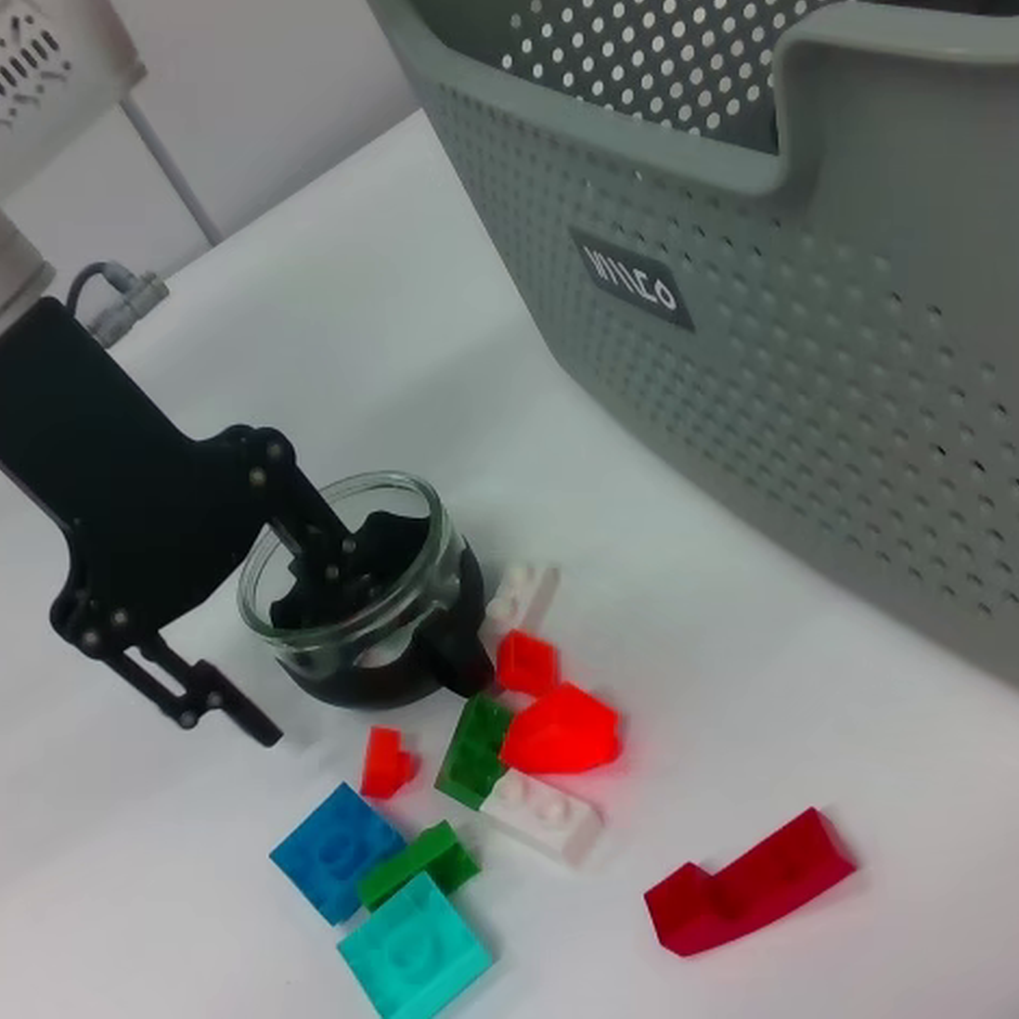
1. Judging by the image, how wide do you think the white block located at (532, 811) is? I need it in cm.
The real width of the white block located at (532, 811) is roughly 1.6 cm.
2. How long is the white block located at (532, 811) at its longest point? I need it in cm.
Taking its longest dimension, the white block located at (532, 811) measures about 3.3 cm.
3. what depth is the white block located at (532, 811) at
I need it in cm.
The white block located at (532, 811) lies at roughly 36.9 cm from the camera.
